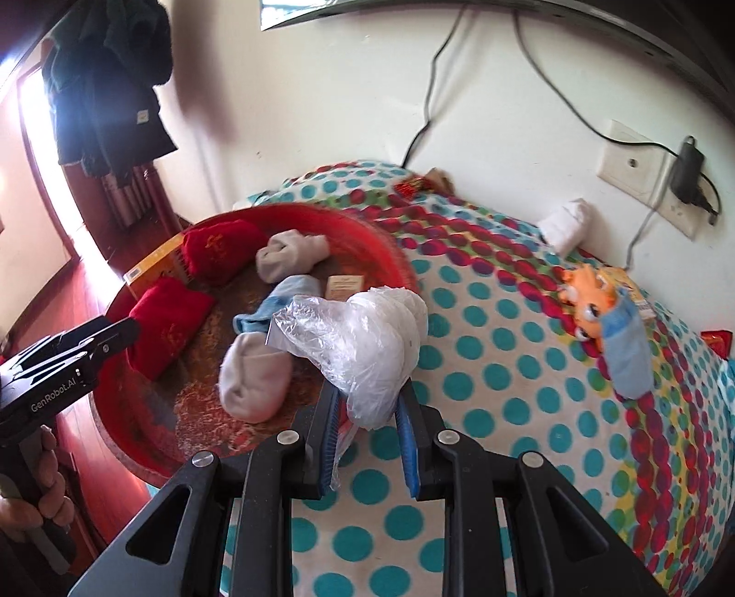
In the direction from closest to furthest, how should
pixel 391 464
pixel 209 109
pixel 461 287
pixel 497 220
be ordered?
pixel 391 464 → pixel 461 287 → pixel 497 220 → pixel 209 109

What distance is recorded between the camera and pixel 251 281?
0.934 feet

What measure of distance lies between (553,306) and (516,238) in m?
0.115

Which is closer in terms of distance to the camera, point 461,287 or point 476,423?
point 476,423

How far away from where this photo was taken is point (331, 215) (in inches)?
12.16

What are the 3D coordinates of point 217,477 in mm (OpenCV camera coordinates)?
(-39, 43, 58)

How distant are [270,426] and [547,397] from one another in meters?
0.201

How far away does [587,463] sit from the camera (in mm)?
137

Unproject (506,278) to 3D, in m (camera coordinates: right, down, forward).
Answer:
(0.143, -0.036, 0.262)

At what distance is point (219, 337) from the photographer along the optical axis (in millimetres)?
235

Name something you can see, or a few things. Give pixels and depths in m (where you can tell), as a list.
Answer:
- white rolled sock (568,224): 0.267 m
- blue sock (627,353)
- blanket (482,381): 0.193 m
- orange plush toy (583,298): 0.208 m
- round red tray (394,247)
- wall socket (643,175)

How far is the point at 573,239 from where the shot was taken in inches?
10.61

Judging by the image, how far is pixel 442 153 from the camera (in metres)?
0.363

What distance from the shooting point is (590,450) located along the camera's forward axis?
0.143 m

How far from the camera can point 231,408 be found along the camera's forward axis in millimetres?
155

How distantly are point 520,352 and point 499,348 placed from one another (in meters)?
0.019

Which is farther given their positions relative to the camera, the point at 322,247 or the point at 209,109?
the point at 209,109

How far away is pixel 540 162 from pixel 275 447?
401 mm
